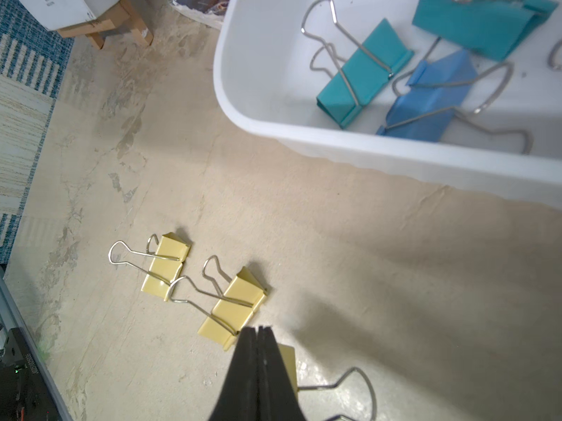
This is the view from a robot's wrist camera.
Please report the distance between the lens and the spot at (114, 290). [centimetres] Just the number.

25.0

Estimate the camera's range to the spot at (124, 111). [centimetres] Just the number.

30.2

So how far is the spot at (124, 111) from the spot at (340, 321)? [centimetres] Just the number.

35.0

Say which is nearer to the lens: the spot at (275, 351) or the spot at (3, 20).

spot at (275, 351)

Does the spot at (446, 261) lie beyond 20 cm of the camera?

no

